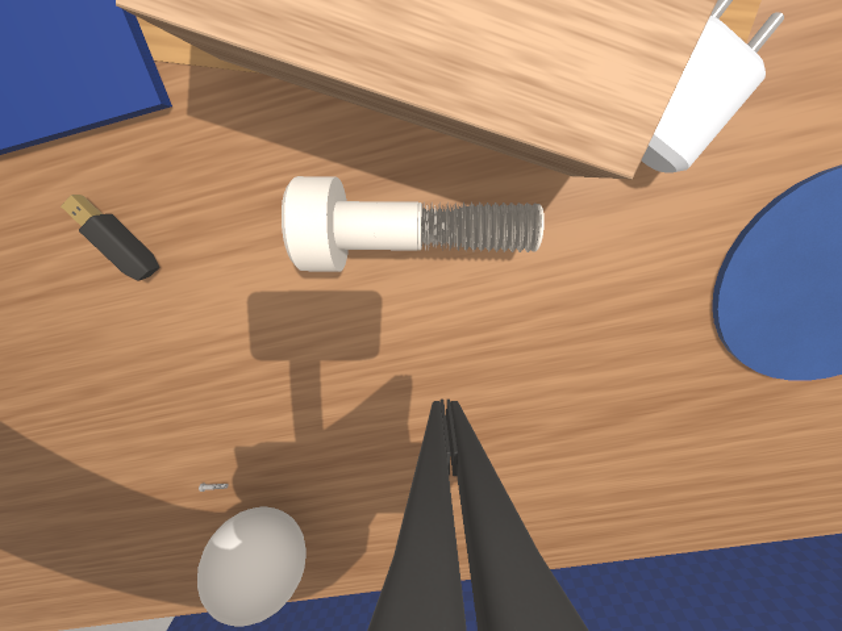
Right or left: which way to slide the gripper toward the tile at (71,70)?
left
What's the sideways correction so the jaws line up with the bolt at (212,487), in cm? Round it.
left: 13
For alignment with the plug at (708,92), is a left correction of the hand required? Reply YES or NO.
NO.
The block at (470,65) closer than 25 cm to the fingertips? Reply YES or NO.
YES.
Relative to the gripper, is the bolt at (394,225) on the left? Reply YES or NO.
YES.
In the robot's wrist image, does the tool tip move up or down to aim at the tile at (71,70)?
up
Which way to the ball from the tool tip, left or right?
left
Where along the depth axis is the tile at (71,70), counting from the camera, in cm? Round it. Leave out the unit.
15
